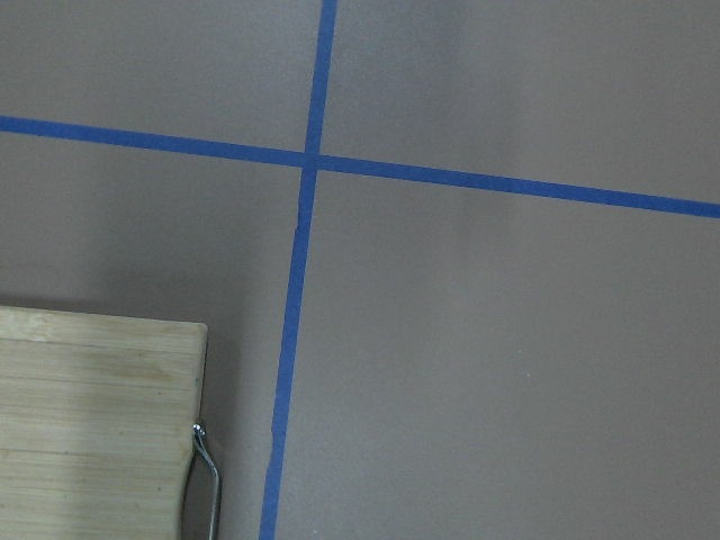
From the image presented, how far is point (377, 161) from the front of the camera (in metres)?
0.359

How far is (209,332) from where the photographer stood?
1.142 feet

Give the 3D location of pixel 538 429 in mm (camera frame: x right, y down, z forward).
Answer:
(123, 112, 363)

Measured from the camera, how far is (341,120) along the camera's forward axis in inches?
14.10

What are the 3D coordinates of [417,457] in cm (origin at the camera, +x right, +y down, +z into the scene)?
(3.9, 12.9, 35.6)

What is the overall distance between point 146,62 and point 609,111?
32.3 centimetres

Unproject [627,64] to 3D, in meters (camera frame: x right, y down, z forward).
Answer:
(0.191, -0.147, 0.374)

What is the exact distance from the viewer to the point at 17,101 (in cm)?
34.3

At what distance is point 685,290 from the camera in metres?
0.373

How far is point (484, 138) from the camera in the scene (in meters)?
0.365

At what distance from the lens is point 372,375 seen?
356mm

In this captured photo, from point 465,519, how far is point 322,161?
265 mm

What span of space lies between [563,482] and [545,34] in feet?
1.038

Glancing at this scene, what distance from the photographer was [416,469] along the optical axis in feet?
1.168

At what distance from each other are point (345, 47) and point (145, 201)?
17.2cm

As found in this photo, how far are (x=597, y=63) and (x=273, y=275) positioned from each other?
0.275m

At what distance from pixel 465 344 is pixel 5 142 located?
33.6 centimetres

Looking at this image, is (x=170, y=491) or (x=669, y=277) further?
(x=669, y=277)

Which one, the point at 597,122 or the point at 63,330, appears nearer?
the point at 63,330

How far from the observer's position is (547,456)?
36.3cm
